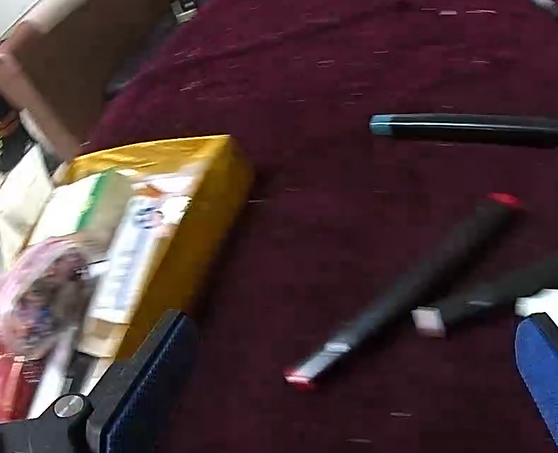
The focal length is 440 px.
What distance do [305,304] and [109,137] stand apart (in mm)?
401

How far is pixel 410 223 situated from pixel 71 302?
26.2 centimetres

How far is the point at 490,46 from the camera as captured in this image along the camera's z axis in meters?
0.300

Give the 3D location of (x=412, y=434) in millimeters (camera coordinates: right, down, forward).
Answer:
(57, 97, 176)

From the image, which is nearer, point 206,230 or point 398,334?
point 398,334

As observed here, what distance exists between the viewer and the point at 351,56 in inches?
14.96

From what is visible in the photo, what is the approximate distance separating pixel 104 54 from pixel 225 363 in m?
1.511

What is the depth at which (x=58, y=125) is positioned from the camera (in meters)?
1.334

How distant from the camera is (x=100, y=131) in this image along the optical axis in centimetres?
55.7

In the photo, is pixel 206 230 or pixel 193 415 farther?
pixel 206 230

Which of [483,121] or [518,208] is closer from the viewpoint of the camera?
[518,208]

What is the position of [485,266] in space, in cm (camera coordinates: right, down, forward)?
(10.5, 2.2, 20.6)

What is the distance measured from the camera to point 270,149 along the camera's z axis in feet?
1.151

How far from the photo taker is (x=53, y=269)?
0.297 meters

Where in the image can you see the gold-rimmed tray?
(214, 202)

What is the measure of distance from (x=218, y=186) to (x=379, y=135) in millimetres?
121

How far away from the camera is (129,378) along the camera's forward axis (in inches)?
3.47

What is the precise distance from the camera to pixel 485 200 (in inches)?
8.95
